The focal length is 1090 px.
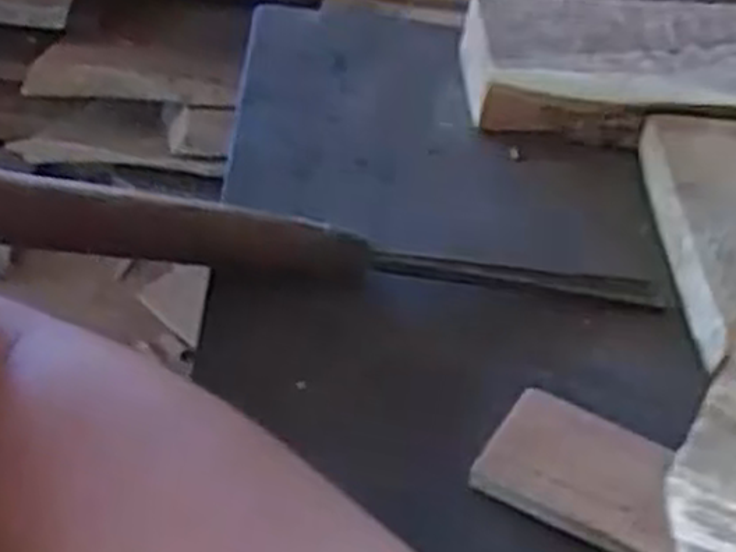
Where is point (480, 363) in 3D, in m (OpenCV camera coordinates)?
(0.046, 0.036, 0.454)

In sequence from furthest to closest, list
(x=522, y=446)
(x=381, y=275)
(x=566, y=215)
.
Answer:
(x=566, y=215), (x=381, y=275), (x=522, y=446)

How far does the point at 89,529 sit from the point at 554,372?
0.213m

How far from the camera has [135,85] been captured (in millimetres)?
1319

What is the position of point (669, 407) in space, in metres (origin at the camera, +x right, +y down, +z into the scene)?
(0.124, 0.054, 0.457)

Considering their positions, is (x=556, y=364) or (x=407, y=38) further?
(x=407, y=38)

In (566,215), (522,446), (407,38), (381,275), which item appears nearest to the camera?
(522,446)

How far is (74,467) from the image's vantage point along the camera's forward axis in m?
0.330

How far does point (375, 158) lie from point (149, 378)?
0.213m

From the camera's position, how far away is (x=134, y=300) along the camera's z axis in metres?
0.446

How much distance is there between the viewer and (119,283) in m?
0.447

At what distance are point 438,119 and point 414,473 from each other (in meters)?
0.208

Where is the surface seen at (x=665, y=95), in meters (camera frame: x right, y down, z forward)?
(0.146, -0.089, 0.542)

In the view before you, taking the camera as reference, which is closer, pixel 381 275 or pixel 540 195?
pixel 381 275

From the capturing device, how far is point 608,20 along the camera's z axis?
0.559m

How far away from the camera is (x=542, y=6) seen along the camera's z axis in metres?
0.568

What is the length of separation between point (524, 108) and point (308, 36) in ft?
0.421

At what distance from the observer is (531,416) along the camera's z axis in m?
0.433

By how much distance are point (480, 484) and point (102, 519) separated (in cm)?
15.2

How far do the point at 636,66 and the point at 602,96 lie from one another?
2.2 cm

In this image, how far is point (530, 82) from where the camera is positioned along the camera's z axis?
1.736 feet

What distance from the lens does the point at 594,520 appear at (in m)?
0.396

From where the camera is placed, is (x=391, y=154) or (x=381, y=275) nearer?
(x=381, y=275)
